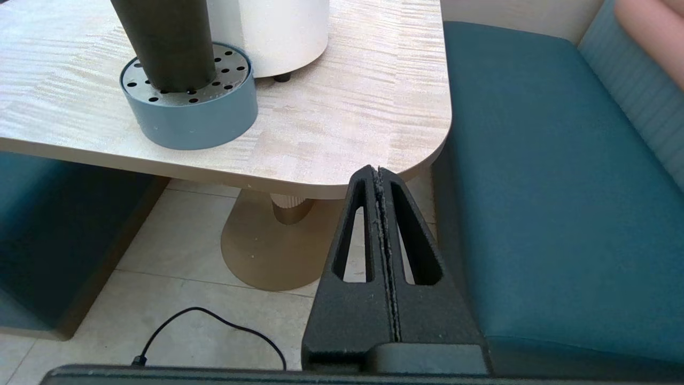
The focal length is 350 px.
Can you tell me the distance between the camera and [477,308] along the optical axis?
597mm

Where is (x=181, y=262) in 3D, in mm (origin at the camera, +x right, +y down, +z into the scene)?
(-490, 210, 1043)

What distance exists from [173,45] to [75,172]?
696 millimetres

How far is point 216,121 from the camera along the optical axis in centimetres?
31.9

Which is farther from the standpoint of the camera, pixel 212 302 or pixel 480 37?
pixel 480 37

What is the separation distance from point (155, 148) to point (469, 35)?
46.09 inches

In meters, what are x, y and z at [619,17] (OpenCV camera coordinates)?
(0.830, -0.526, 1.025)

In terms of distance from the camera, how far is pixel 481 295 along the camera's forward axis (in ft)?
1.974

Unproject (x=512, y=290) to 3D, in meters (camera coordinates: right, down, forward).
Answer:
(0.287, 0.164, 0.582)

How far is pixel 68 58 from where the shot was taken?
407mm

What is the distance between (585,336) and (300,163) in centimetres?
54.6

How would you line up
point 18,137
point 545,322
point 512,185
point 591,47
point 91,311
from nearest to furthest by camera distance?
1. point 18,137
2. point 545,322
3. point 512,185
4. point 91,311
5. point 591,47

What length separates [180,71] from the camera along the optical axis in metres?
0.301

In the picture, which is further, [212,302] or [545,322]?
[212,302]

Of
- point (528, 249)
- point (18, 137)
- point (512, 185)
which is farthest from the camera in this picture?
point (512, 185)

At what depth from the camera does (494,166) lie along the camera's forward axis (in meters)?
0.772

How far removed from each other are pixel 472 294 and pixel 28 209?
871 millimetres

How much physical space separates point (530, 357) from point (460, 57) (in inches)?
34.23

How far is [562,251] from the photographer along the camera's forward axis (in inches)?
24.83

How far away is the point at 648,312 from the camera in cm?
56.7

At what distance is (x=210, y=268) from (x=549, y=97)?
1.089m

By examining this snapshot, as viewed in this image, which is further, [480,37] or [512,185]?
[480,37]

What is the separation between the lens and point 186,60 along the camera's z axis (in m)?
0.297
